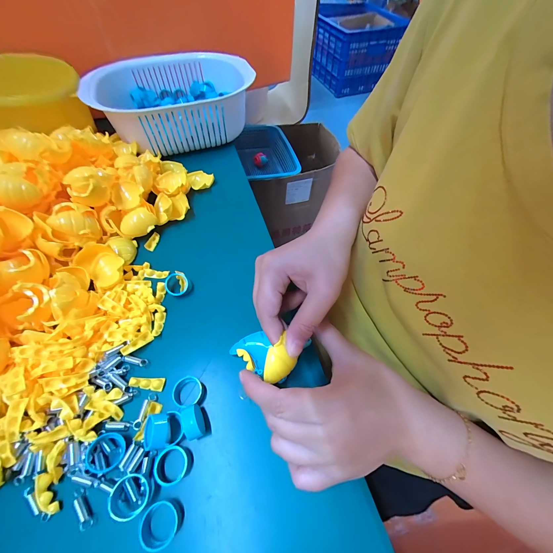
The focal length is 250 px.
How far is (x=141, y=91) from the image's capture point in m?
0.453

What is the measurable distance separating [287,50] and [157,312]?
0.676 m

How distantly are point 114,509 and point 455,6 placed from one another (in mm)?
411

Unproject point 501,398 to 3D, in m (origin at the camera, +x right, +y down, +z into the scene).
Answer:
(0.145, 0.079, 0.158)

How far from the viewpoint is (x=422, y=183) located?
0.191 m

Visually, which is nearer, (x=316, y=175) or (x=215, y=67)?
(x=215, y=67)

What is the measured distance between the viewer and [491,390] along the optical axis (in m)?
0.161

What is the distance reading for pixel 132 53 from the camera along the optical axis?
1.771 feet

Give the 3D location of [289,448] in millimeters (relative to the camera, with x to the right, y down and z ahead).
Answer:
(10, 124, 176)

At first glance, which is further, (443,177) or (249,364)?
(249,364)

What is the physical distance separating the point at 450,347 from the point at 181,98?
59.0 centimetres

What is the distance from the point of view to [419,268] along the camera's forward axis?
0.202 metres

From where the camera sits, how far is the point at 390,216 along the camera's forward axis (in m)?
0.209

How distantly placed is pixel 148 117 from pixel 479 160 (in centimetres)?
40.1

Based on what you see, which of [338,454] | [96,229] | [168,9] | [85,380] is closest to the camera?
[338,454]

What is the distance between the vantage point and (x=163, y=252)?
0.321 m

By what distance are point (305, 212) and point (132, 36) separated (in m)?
0.707

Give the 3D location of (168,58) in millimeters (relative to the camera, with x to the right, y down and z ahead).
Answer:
(-193, -391, 440)

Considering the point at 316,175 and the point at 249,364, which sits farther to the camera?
the point at 316,175

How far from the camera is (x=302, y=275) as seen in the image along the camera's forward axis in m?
0.203

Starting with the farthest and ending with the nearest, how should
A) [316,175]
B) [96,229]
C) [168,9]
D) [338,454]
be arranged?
1. [316,175]
2. [168,9]
3. [96,229]
4. [338,454]

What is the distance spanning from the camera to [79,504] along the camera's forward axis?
0.180m

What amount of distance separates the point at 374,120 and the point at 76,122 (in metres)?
0.417
